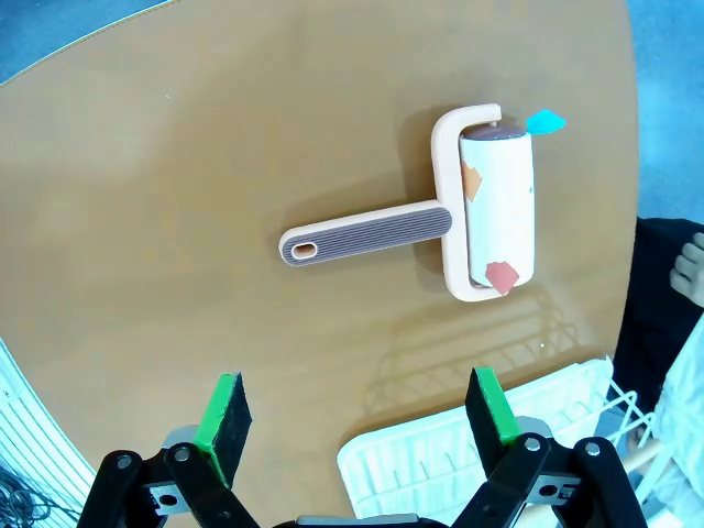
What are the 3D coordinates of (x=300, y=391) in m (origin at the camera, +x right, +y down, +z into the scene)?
(-0.043, 0.102, 0.322)

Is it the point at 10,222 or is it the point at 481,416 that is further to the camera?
the point at 10,222

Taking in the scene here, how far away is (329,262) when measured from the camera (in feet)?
0.923

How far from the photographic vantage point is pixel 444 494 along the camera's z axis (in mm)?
427

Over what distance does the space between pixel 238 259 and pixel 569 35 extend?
307 millimetres

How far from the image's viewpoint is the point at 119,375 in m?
0.283

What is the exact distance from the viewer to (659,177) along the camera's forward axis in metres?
1.231

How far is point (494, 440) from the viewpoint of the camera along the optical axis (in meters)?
0.101

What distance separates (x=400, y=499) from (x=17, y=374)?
1.469 ft

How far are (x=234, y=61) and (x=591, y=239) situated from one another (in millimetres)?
327

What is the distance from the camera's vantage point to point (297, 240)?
0.259 meters

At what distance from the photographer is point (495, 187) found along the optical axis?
24.2cm

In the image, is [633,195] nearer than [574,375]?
Yes

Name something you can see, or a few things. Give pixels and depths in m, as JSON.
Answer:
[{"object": "roller", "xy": [495, 209], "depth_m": 0.249}]

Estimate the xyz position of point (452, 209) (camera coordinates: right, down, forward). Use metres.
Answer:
(0.069, -0.041, 0.266)

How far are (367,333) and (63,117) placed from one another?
0.278 m

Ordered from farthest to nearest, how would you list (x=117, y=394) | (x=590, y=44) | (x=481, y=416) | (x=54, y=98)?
(x=117, y=394)
(x=590, y=44)
(x=54, y=98)
(x=481, y=416)

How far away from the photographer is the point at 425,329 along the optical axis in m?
0.321
